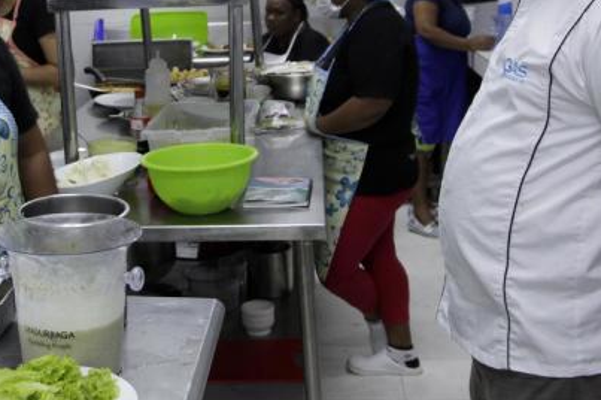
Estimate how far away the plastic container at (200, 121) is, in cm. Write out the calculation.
Opposite edges: (142, 131), (253, 124)
Physical size ≈ 35.6 cm
Size in pixels = √((253 − 142)² + (131 − 124)²) = 111 px
Focal length ≈ 960 px
Distance = focal length × physical size / size in pixels = 960 × 35.6 / 111 = 307.9 cm
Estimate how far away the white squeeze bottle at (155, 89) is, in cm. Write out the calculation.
Opposite edges: (151, 57), (148, 123)
Physical size ≈ 23.1 cm
Size in pixels = √((151 − 148)² + (123 − 57)²) = 66 px
Distance = focal length × physical size / size in pixels = 960 × 23.1 / 66 = 336.0 cm
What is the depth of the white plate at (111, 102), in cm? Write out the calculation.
Opposite edges: (93, 103), (136, 100)
Physical size ≈ 17.9 cm
Size in pixels = √((136 − 93)² + (103 − 100)²) = 43 px
Distance = focal length × physical size / size in pixels = 960 × 17.9 / 43 = 399.6 cm
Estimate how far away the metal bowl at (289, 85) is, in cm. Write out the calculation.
Opposite edges: (260, 81), (310, 81)
Physical size ≈ 22.1 cm
Size in pixels = 310 − 260 = 50 px
Distance = focal length × physical size / size in pixels = 960 × 22.1 / 50 = 424.3 cm
